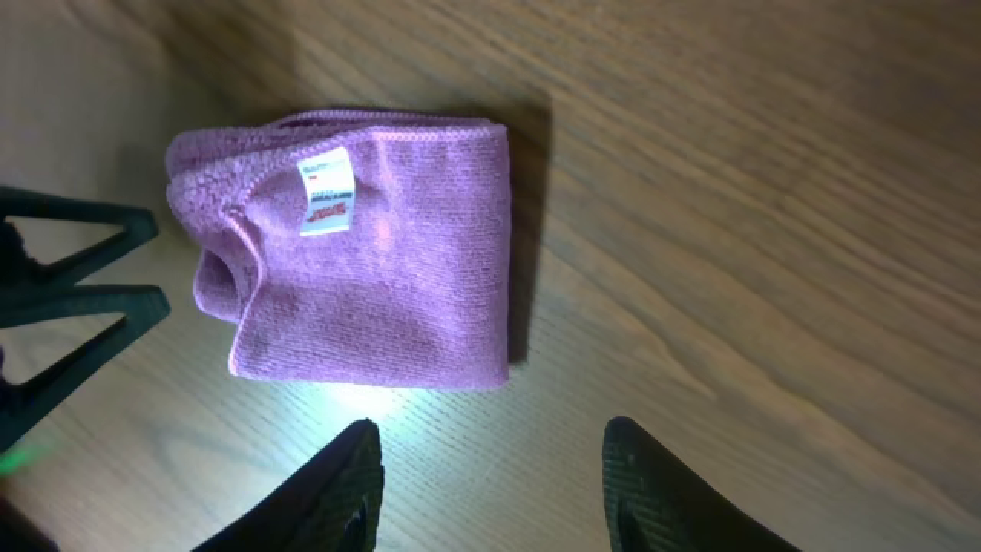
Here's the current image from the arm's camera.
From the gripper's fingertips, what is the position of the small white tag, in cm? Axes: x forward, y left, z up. (10.7, 6.5, 7.7)
